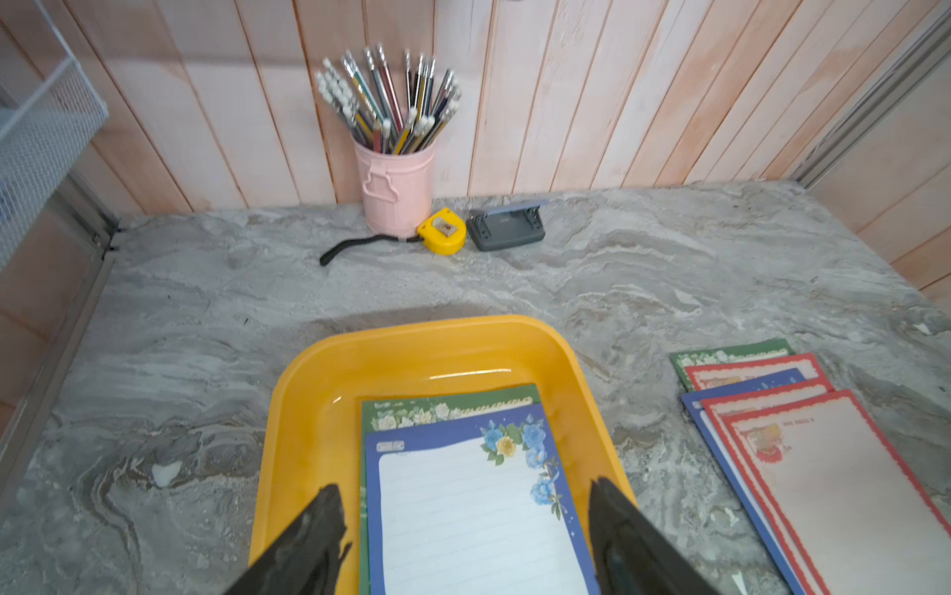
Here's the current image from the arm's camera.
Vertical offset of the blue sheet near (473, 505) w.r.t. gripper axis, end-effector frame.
Down: 17.5 cm
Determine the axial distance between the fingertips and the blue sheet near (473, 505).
11.4 cm
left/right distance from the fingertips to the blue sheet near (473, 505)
Right: 0.6 cm
